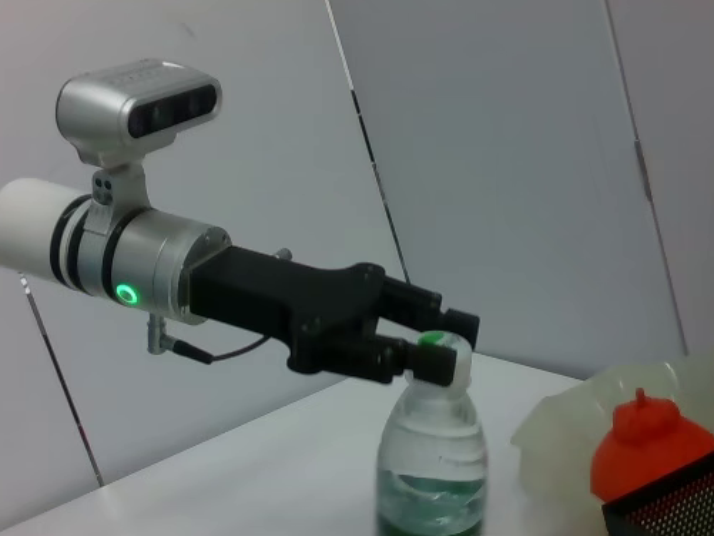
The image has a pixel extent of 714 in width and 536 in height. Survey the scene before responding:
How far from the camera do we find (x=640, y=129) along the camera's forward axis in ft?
2.14

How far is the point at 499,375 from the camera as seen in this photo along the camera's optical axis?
0.89 metres

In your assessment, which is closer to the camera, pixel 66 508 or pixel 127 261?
pixel 127 261

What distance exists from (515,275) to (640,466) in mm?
364

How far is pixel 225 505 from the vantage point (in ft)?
2.52

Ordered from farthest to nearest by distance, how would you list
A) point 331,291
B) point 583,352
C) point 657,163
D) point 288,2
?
point 288,2 → point 583,352 → point 657,163 → point 331,291

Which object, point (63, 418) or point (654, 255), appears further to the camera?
point (63, 418)

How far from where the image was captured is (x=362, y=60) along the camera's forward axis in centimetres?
96.4

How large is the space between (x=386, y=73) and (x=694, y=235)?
405 millimetres

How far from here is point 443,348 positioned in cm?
44.2

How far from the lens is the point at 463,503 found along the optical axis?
18.21 inches

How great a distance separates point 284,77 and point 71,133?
0.55m

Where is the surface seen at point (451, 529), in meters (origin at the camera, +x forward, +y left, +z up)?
(0.465, -0.051, -0.141)

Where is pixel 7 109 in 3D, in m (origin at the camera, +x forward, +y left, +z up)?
(0.840, 0.337, 0.153)

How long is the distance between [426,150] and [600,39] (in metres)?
0.28

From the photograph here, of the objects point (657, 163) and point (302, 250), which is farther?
point (302, 250)

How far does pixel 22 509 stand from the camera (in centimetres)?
87.8

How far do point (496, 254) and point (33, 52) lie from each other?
49.6 centimetres

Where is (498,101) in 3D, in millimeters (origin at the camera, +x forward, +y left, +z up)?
(784, -128, 150)

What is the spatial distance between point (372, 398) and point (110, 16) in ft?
1.57

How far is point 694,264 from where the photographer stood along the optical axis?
2.137 ft

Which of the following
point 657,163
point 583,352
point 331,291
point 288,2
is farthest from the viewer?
point 288,2

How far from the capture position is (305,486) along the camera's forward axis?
2.484 feet
